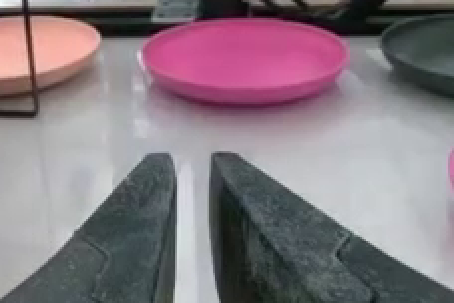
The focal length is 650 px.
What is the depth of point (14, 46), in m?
0.699
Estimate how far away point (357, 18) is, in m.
0.714
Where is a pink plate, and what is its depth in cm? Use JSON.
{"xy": [243, 62], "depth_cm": 63.7}
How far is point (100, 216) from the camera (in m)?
0.081
